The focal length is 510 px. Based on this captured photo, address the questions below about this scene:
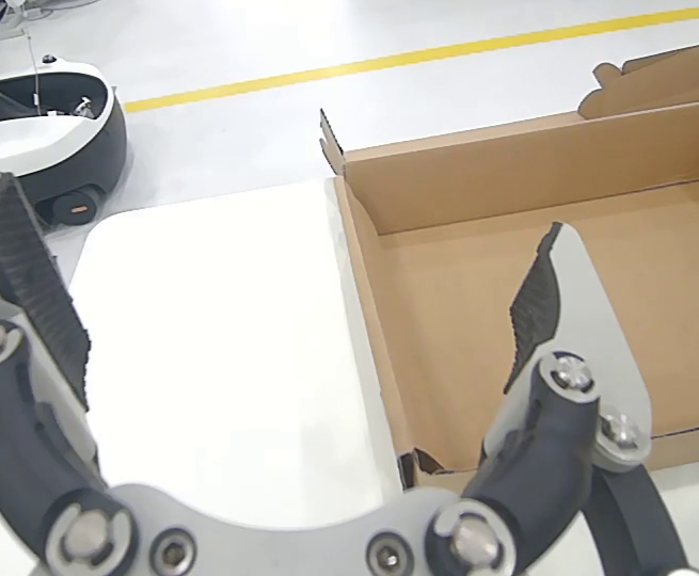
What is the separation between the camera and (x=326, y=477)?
317mm

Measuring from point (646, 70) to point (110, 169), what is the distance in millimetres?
1419

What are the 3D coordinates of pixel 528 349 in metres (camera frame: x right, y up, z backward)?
(0.036, -0.012, -0.112)

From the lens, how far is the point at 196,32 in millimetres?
2280

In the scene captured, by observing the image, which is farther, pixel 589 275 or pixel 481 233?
pixel 481 233

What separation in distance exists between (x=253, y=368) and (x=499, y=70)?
1.810 meters

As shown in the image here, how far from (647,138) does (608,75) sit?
208mm

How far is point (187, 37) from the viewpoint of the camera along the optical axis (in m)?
2.264

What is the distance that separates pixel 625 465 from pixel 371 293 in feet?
0.697

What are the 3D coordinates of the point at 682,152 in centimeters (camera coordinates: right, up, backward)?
(26.0, 10.6, -41.5)

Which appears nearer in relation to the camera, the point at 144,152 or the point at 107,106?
the point at 107,106

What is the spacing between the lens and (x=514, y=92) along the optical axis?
174.8 cm

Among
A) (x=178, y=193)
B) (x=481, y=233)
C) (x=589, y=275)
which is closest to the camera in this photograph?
(x=589, y=275)

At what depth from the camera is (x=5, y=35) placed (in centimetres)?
255.4

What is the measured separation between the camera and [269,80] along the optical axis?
76.38 inches

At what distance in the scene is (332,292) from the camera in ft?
1.319

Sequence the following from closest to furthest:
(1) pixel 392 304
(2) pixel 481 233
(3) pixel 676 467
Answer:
(3) pixel 676 467, (1) pixel 392 304, (2) pixel 481 233

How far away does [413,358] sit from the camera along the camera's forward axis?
1.103 ft

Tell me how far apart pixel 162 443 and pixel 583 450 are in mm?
301

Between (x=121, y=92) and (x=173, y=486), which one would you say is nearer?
(x=173, y=486)

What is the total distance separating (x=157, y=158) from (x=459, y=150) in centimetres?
152.4

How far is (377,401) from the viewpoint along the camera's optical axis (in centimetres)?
34.4

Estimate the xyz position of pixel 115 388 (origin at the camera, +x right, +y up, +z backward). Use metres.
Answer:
(-0.164, -0.072, -0.355)
